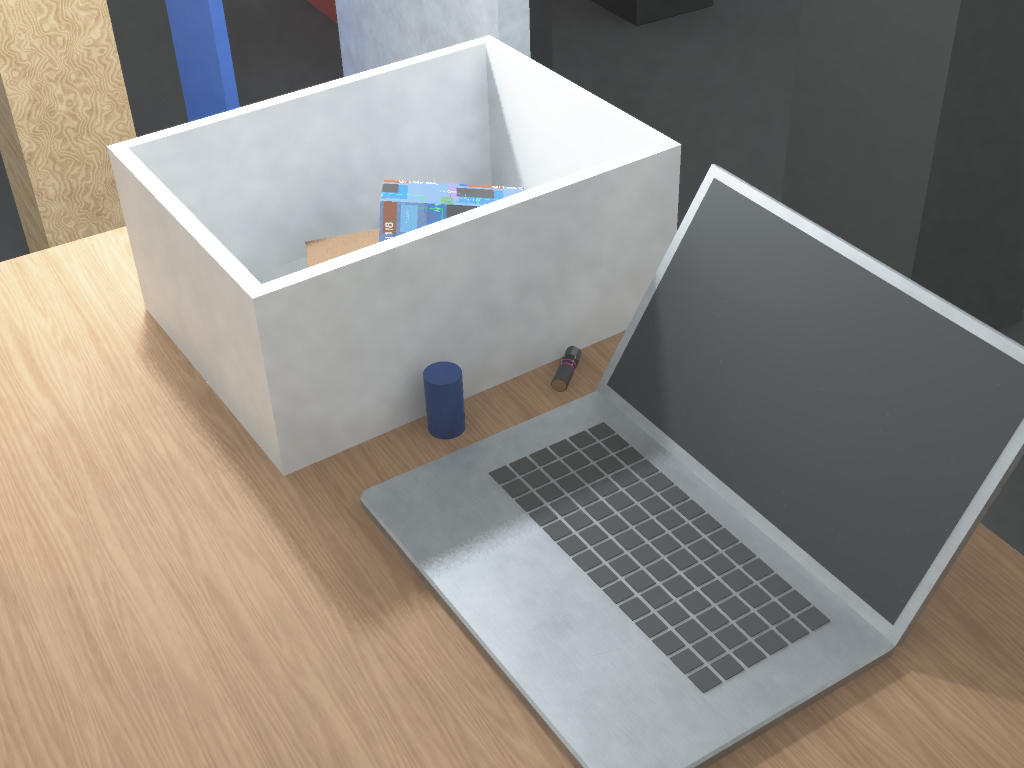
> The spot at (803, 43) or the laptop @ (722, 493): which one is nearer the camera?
the laptop @ (722, 493)
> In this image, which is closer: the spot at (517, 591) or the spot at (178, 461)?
the spot at (517, 591)
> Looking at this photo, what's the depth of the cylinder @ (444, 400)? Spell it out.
one hundred six centimetres
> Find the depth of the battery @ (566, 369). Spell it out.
one hundred fourteen centimetres
